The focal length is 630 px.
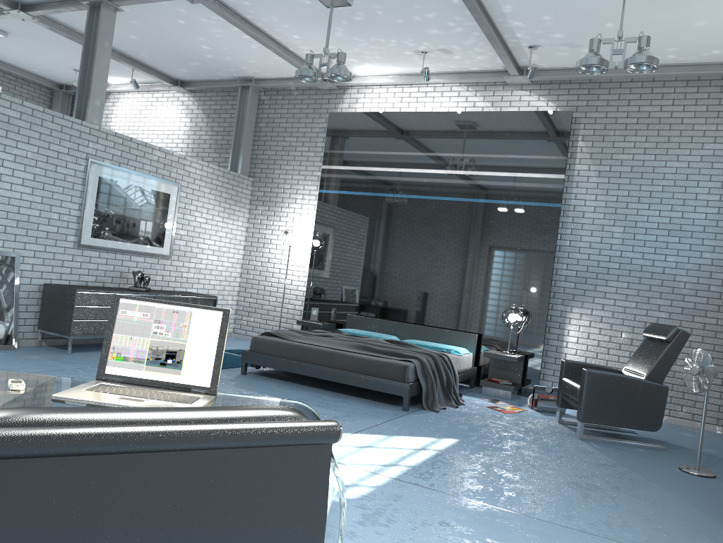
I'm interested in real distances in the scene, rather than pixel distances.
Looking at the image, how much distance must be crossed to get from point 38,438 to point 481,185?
7743 millimetres

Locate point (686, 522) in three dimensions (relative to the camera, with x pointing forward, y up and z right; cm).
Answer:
(363, -145, 188)

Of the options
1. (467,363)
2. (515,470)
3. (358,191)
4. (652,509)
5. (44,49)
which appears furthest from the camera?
(44,49)

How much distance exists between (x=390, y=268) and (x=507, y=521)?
5.40 m

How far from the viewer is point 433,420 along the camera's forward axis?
18.2 ft

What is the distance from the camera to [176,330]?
1969mm

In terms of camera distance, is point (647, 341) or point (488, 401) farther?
point (488, 401)

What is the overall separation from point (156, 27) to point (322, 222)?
332 cm

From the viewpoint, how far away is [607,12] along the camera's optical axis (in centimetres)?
602

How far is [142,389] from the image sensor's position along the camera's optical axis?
1895 millimetres

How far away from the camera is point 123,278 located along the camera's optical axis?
7.70 meters

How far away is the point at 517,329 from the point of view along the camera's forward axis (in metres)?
7.68

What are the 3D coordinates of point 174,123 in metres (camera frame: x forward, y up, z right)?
(10.58, 2.50, -3.16)

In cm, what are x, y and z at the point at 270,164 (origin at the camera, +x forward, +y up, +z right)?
(966, 165, -141)

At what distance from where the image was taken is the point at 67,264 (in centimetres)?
696

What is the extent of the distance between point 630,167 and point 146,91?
8012 mm

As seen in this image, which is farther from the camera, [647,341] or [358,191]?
[358,191]

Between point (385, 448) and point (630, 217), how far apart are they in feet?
15.1

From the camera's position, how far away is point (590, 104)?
25.0 ft

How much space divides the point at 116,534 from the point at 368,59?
26.5ft

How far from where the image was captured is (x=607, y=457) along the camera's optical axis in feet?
16.4

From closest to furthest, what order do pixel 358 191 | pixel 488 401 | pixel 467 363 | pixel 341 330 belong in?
pixel 488 401 < pixel 467 363 < pixel 341 330 < pixel 358 191

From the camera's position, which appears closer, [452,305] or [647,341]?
[647,341]
